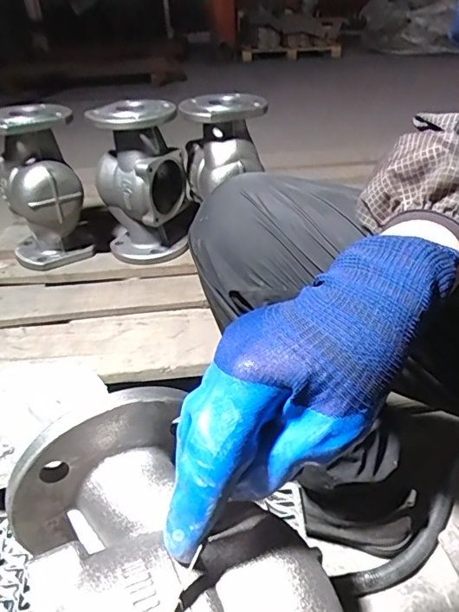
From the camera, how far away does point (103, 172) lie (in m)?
0.903

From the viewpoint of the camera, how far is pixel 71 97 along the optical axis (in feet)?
7.095

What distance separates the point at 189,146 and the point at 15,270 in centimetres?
41.3

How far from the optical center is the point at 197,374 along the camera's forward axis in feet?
2.326

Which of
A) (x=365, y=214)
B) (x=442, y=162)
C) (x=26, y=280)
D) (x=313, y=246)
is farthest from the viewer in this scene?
(x=26, y=280)

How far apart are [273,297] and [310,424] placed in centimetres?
21.6

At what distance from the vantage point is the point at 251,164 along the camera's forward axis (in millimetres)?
885

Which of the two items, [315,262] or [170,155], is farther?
[170,155]

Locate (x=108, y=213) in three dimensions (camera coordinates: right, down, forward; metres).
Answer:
(-0.288, -0.220, 1.154)

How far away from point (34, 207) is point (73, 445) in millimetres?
655

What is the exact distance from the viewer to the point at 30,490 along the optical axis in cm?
30.9

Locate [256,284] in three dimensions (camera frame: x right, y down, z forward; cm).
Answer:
(2.4, -1.8, 41.9)

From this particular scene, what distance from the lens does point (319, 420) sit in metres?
0.207

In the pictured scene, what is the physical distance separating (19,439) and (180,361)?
0.972 feet

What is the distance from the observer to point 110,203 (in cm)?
93.1

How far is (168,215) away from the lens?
0.957 metres

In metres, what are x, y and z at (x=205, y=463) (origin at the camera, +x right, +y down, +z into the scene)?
(-0.010, 0.068, 0.210)

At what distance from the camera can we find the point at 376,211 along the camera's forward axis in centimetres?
29.5

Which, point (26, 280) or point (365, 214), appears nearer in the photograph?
point (365, 214)

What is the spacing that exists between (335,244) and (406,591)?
0.423 metres

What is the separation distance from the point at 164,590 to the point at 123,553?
0.119ft

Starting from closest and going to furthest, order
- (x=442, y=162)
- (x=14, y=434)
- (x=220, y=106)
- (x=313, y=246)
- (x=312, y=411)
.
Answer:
(x=312, y=411) < (x=442, y=162) < (x=313, y=246) < (x=14, y=434) < (x=220, y=106)

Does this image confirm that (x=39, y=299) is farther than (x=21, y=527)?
Yes
